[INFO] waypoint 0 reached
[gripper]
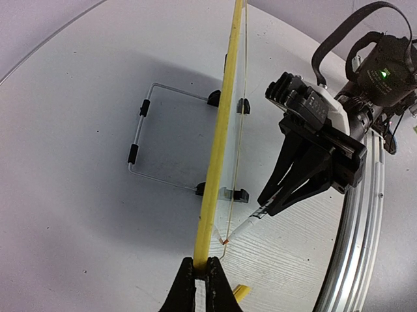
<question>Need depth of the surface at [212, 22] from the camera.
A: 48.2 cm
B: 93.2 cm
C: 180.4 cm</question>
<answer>A</answer>
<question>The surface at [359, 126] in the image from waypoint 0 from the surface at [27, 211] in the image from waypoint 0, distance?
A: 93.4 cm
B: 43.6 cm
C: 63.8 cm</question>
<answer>B</answer>
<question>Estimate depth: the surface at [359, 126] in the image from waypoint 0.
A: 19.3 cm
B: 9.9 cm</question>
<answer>A</answer>
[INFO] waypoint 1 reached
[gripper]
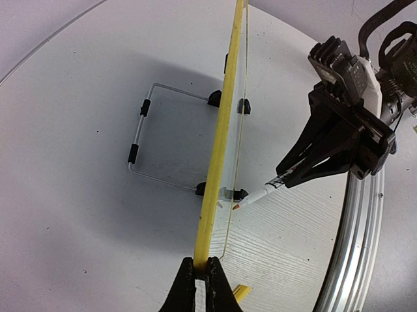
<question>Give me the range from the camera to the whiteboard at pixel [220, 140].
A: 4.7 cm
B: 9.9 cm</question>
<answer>B</answer>
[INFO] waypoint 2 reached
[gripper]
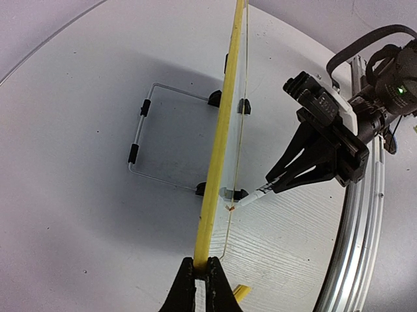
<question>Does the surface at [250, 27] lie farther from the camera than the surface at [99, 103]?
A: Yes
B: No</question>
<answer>A</answer>
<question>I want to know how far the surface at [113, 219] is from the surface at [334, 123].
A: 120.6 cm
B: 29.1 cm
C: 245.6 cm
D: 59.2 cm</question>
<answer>B</answer>
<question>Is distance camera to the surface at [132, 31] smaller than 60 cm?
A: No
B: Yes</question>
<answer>B</answer>
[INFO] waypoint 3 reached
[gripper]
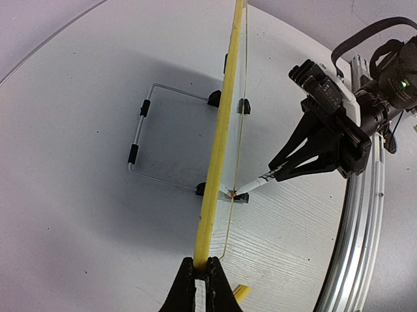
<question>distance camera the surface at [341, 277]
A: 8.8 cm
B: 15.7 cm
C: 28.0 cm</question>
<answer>C</answer>
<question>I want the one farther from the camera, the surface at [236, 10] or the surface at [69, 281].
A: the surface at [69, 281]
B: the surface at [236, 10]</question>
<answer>A</answer>
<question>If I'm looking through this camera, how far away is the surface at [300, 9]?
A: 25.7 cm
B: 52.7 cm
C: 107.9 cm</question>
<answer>B</answer>
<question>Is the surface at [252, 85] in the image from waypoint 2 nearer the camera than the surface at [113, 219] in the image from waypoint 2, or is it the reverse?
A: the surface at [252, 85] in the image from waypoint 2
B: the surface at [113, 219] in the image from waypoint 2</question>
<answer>B</answer>
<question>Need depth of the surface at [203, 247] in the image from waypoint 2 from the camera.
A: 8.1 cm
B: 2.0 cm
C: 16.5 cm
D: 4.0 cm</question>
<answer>A</answer>
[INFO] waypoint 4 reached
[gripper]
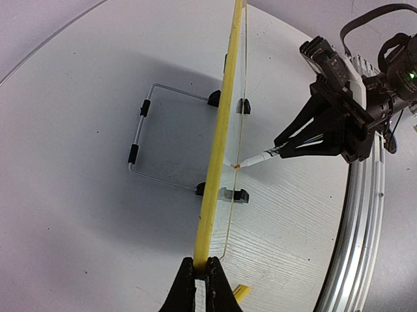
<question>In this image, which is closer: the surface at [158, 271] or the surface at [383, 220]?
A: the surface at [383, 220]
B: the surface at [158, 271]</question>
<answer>B</answer>
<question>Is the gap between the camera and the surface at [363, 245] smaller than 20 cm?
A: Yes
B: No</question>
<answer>B</answer>
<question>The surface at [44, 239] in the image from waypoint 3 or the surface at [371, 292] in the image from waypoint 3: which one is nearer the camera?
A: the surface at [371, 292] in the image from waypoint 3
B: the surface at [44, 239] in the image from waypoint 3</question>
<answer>B</answer>
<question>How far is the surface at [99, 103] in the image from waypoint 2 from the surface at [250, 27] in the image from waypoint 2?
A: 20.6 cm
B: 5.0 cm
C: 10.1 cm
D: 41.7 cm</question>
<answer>D</answer>
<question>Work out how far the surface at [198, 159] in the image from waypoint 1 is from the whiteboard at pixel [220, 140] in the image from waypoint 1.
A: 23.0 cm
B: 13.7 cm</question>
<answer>A</answer>
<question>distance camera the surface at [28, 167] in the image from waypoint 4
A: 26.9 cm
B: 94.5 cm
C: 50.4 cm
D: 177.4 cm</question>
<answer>A</answer>
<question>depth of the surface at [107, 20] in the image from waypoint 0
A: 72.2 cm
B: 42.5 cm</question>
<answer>B</answer>
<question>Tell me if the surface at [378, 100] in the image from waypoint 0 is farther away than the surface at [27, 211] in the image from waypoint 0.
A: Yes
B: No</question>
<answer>B</answer>
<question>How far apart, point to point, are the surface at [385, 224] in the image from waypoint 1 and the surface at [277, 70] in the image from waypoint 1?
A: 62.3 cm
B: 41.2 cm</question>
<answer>B</answer>
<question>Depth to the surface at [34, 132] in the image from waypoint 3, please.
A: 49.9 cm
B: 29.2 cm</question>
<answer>B</answer>
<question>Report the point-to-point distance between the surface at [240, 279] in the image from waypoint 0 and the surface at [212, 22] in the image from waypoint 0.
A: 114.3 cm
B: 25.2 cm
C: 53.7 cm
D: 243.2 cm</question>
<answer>C</answer>
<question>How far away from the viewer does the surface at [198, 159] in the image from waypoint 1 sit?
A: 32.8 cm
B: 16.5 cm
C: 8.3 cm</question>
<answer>A</answer>
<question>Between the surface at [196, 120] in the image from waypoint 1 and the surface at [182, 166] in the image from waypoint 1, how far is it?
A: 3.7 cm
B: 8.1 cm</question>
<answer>B</answer>
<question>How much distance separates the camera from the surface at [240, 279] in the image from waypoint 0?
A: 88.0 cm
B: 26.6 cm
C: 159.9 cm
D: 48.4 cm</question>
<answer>B</answer>
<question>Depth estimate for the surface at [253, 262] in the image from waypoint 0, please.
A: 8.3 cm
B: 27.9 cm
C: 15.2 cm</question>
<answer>B</answer>
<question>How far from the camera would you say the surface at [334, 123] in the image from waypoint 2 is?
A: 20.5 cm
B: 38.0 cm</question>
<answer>A</answer>
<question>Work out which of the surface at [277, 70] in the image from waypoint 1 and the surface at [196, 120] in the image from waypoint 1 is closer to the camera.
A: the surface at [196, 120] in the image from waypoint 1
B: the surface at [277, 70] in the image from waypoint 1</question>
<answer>A</answer>
